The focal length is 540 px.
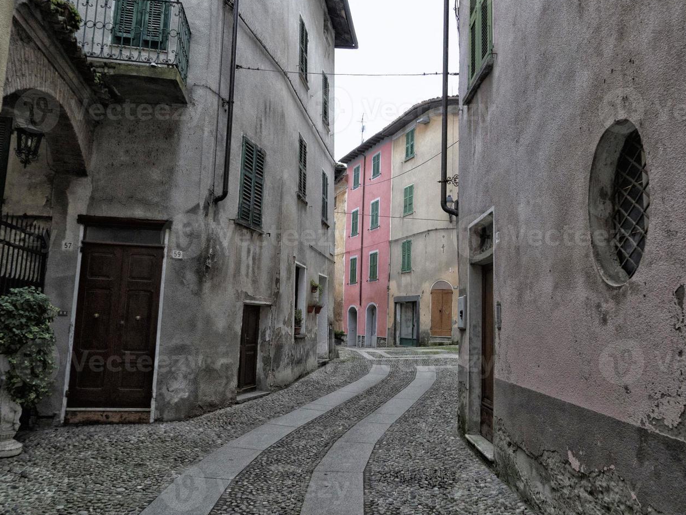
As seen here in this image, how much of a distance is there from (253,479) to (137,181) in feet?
14.8

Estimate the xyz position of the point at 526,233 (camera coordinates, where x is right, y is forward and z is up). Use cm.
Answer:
(159, 460, 21)

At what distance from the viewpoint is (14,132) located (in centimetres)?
729

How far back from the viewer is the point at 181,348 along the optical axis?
24.5 ft

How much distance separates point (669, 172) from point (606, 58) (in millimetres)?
1047

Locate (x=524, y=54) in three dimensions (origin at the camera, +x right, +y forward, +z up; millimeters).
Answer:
(1643, 4777, 1831)

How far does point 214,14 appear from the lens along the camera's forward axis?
8.14m

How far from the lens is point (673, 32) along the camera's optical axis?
2.54 meters

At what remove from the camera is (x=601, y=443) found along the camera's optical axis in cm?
313

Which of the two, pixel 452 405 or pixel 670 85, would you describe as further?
pixel 452 405

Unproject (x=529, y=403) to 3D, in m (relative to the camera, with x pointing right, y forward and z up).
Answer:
(1.54, 4.40, -1.21)

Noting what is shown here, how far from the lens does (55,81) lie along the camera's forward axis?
19.8 ft

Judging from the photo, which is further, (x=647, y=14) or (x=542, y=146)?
(x=542, y=146)

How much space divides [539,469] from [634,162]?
239cm

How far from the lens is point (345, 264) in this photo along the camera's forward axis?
30591mm

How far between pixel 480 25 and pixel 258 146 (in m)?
4.40

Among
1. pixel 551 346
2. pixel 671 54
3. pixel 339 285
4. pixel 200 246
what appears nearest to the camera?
pixel 671 54

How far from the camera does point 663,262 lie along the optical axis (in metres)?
2.58

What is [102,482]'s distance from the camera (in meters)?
4.77

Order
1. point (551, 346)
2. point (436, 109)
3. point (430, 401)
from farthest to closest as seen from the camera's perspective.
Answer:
point (436, 109)
point (430, 401)
point (551, 346)

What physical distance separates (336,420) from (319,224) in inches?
288

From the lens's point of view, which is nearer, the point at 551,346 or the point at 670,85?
the point at 670,85

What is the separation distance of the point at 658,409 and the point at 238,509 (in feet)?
9.98
